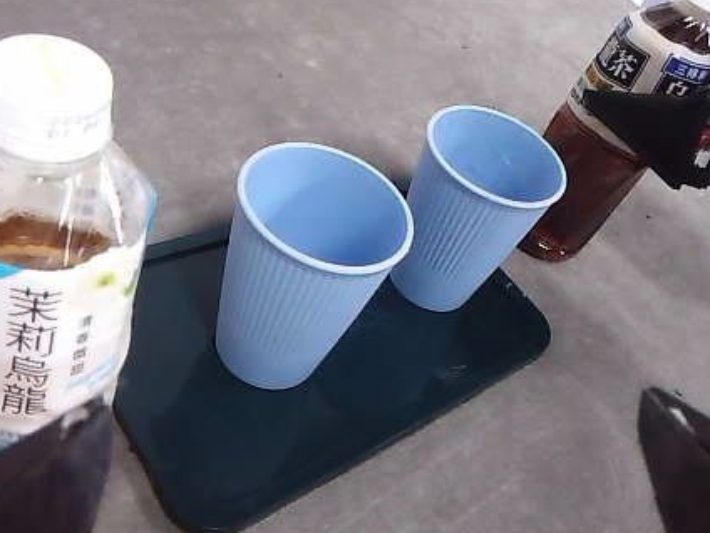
Say how far the surface at (367, 532) is from the surface at (121, 433). (Unit: inches)
=> about 4.9 in
Say how far the surface at (575, 320) is from the surface at (282, 495). (Unit: inches)
=> about 10.0 in
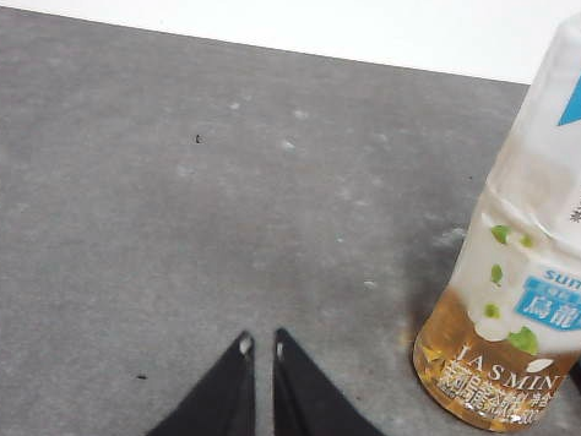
Say how far the jasmine bottle at (550, 238) is from the surface at (83, 219). (Unit: inches)
=> about 10.3 in
Say how far the surface at (231, 165) is from the surface at (359, 261). (Unit: inches)
=> about 5.3 in
